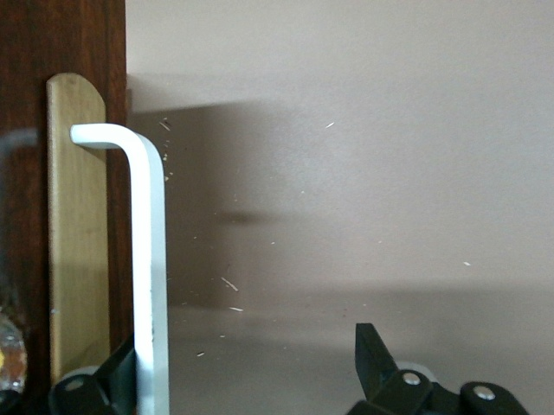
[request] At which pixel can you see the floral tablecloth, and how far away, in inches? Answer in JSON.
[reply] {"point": null, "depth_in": null}
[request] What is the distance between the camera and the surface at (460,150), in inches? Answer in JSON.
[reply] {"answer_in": 9.6}
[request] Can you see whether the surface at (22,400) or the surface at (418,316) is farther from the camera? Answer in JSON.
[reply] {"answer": "surface at (418,316)"}
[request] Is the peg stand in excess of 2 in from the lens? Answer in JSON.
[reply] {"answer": null}
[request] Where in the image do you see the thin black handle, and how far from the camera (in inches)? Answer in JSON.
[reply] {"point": null, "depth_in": null}
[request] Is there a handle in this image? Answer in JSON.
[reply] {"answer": true}
